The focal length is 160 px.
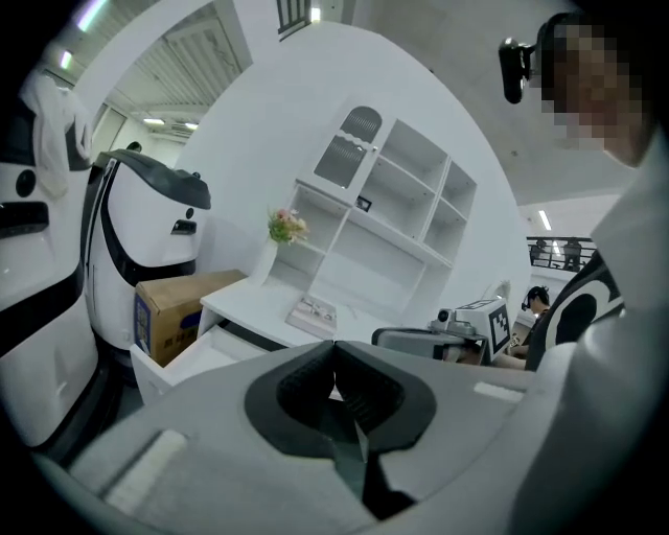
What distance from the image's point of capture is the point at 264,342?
58.5cm

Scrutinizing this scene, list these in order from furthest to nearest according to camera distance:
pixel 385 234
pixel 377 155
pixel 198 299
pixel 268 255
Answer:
pixel 385 234 → pixel 377 155 → pixel 268 255 → pixel 198 299

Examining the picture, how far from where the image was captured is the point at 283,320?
0.503 m

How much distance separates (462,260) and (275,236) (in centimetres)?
142.1

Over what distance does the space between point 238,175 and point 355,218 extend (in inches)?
34.47

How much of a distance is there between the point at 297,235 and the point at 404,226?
0.754 meters

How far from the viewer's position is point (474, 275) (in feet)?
3.787

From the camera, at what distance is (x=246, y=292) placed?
55.0 centimetres

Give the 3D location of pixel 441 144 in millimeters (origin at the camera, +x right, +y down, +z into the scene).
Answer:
(905, -1021, 978)

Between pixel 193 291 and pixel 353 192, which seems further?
pixel 353 192

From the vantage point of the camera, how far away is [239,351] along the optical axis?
46.1cm

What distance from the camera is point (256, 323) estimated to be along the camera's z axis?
0.410 m

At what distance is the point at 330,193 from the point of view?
71.4cm

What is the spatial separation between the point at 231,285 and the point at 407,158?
1.344 m

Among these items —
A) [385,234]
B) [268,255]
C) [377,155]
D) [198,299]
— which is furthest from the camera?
[385,234]

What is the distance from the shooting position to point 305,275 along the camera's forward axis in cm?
101.0

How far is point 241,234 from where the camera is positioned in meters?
0.967

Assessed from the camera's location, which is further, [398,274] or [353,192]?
[398,274]

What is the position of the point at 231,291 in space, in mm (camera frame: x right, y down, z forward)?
(-367, 92, 501)

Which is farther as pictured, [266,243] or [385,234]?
[385,234]

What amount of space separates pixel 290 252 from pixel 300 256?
2.88 inches

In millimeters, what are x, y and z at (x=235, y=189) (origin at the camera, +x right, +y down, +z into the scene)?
(-684, -528, 929)

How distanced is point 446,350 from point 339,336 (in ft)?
1.550
